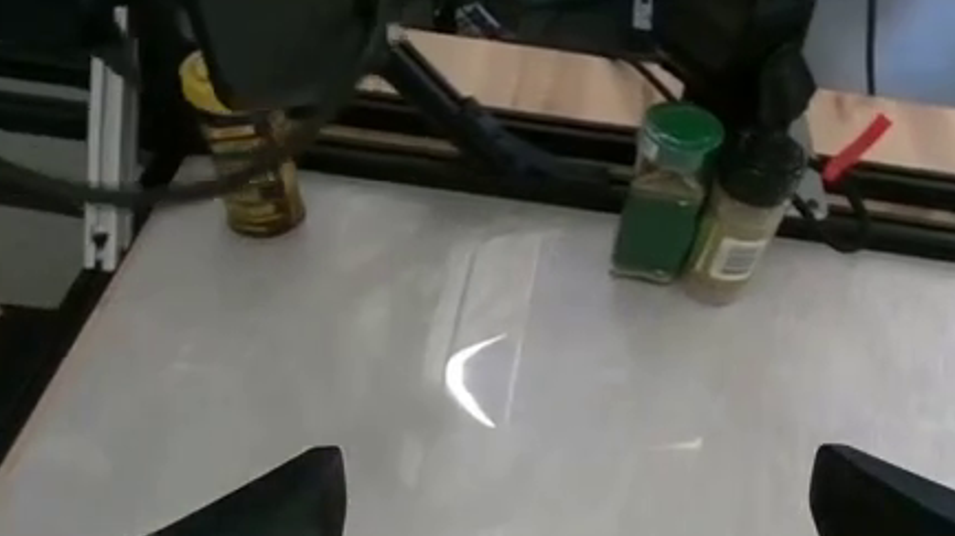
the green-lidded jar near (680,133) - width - 4.1 centimeters.
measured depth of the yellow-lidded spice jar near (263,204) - 43.4 centimeters.
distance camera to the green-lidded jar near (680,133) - 38.7 centimeters.
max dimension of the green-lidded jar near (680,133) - 10.8 centimeters.
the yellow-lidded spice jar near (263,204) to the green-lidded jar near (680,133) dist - 24.7 centimeters.
